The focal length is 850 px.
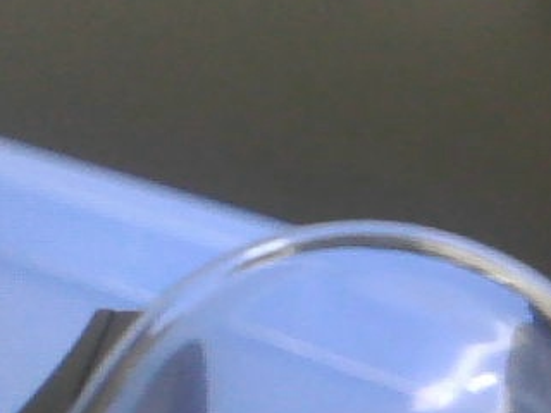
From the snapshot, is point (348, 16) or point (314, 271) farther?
point (348, 16)

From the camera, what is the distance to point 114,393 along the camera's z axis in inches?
3.77

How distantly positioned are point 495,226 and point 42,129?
0.190m

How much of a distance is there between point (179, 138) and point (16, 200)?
0.078 metres

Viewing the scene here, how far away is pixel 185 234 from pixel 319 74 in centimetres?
13.6

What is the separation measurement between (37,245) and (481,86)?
20.6 centimetres

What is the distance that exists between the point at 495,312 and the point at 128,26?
340mm

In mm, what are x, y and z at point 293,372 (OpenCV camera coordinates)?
(3, 23, 121)

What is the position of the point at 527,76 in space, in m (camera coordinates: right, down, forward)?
(0.119, -0.061, 0.394)

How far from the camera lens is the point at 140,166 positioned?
1.143 ft

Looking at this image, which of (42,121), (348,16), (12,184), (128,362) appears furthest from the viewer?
(348,16)

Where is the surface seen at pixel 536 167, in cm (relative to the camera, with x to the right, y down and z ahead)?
(11.0, -1.6, 35.2)

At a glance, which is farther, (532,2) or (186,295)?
(532,2)

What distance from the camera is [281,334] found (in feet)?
0.373

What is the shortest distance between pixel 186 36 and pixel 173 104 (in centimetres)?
5.0

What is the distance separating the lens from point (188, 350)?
0.347 feet

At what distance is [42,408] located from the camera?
0.306 ft

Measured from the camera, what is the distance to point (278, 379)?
122 mm

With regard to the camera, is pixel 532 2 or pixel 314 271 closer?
pixel 314 271

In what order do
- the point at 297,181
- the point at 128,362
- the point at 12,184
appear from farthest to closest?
the point at 297,181 → the point at 12,184 → the point at 128,362

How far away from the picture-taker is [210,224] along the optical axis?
0.284 meters

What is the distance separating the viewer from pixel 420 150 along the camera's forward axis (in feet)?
1.173

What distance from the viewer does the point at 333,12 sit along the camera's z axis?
1.396 feet
